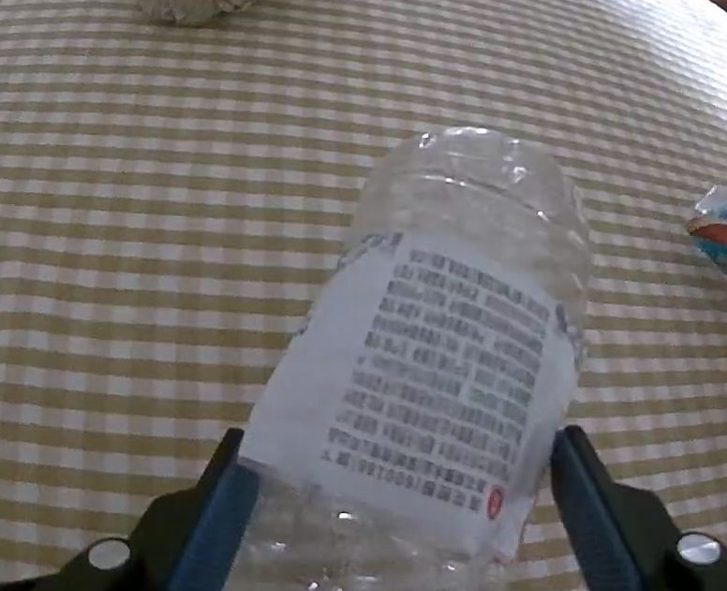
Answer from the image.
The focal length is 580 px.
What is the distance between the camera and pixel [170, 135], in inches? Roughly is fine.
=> Maybe 7 in.
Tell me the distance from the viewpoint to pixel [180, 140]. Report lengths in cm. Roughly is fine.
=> 18 cm.
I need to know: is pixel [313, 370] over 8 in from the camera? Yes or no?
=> No
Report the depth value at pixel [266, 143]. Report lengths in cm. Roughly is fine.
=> It's 19 cm away.
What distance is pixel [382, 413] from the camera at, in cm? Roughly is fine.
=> 10 cm from the camera.
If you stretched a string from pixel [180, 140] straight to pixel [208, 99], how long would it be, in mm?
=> Around 22 mm.
